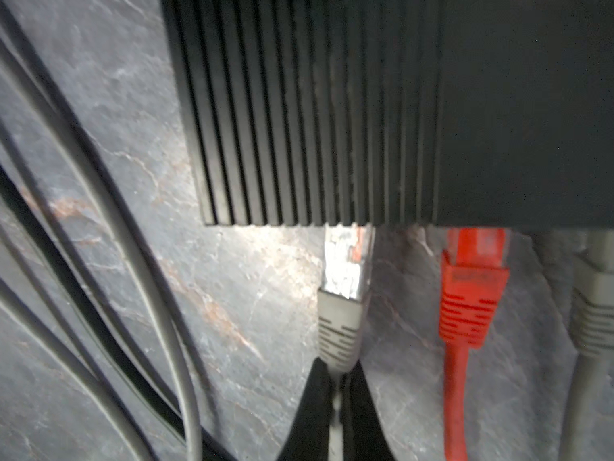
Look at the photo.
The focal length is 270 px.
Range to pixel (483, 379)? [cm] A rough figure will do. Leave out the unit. 9
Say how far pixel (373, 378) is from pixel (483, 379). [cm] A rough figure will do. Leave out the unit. 4
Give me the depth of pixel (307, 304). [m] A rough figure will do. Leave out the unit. 0.10
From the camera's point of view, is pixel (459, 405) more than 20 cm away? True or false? False
